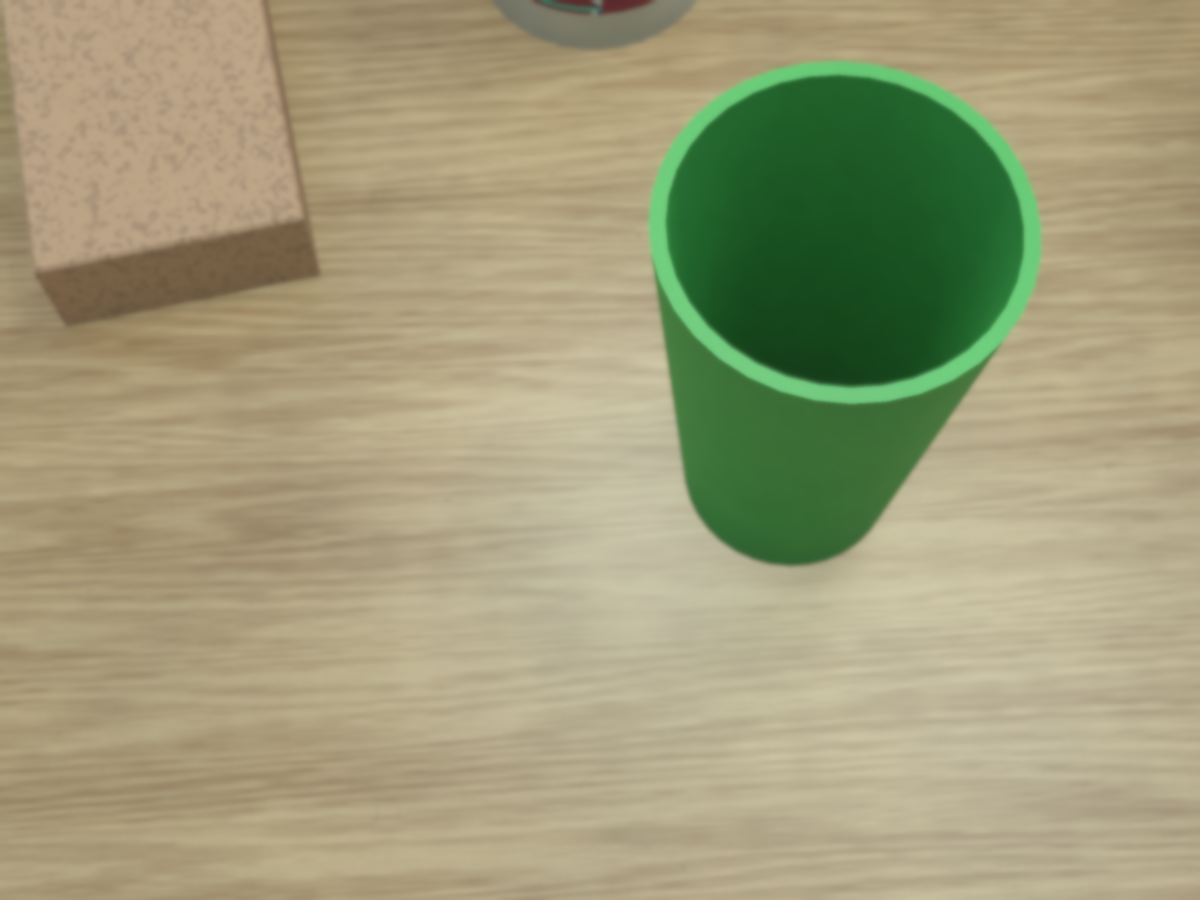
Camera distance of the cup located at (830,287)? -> ~39.6 centimetres
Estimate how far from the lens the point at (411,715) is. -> ~40.4 centimetres
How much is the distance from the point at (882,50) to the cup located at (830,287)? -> ~10.6 centimetres
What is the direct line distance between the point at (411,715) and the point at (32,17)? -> ~19.4 centimetres
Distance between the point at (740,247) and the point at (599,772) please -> ~11.8 centimetres
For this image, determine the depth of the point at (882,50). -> ~47.3 centimetres
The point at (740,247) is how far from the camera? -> ~37.6 centimetres
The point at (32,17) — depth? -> ~44.3 centimetres
